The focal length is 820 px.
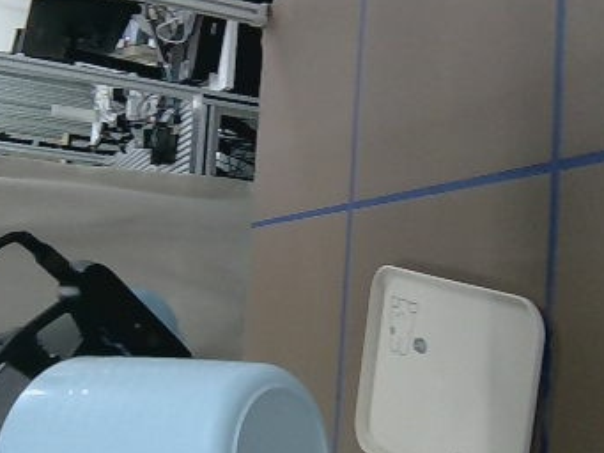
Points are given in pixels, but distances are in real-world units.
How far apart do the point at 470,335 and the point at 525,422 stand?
113mm

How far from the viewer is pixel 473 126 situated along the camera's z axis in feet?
2.804

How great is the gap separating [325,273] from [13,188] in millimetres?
1007

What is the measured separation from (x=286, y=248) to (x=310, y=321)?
161mm

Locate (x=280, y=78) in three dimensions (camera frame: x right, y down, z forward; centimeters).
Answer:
(-3.7, -25.5, 141.2)

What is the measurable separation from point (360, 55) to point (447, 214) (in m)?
0.333

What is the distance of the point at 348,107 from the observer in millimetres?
1139

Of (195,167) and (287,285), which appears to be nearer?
(287,285)

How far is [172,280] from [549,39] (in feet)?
4.542

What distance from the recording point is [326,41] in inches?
48.74

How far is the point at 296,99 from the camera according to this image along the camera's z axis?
1330 millimetres

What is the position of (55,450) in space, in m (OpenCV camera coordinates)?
(-0.080, 0.073, 0.261)

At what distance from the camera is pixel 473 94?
2.825 feet

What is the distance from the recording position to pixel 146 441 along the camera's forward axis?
24.4cm

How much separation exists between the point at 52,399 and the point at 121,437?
0.039m

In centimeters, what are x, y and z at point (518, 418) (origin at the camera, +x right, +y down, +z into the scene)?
(19.1, 17.0, 73.4)

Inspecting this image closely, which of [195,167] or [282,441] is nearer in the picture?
[282,441]

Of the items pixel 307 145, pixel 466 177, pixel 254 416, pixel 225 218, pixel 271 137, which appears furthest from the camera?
pixel 225 218

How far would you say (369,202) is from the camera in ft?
3.453

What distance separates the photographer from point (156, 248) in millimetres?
1983

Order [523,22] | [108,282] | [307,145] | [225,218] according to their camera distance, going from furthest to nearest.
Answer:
[225,218]
[307,145]
[523,22]
[108,282]

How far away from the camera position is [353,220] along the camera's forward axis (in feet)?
3.578

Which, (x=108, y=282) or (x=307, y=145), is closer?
(x=108, y=282)
